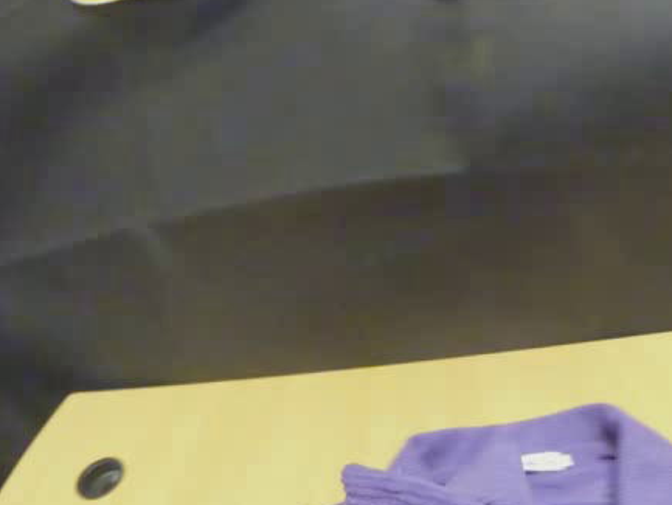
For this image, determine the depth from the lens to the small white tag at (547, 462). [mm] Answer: 269
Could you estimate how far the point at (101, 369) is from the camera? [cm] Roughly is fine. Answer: 57
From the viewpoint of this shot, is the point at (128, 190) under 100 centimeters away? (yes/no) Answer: yes
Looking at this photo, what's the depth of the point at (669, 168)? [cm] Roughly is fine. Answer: 34
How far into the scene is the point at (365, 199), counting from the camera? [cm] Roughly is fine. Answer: 42
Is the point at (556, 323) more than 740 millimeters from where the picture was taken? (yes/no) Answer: no
